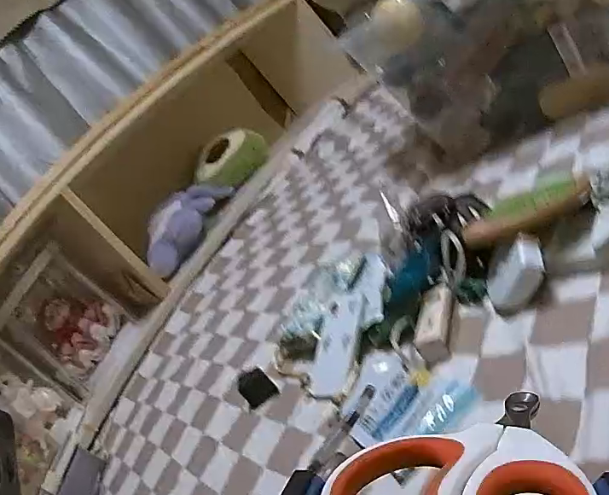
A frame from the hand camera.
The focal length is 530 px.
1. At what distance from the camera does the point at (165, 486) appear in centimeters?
around 44.6 centimetres
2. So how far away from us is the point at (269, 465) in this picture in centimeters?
around 36.7 centimetres
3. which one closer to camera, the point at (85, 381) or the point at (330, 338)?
the point at (330, 338)
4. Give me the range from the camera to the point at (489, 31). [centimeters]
around 47.5 centimetres
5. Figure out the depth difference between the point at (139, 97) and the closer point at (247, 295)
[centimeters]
around 20.2 centimetres
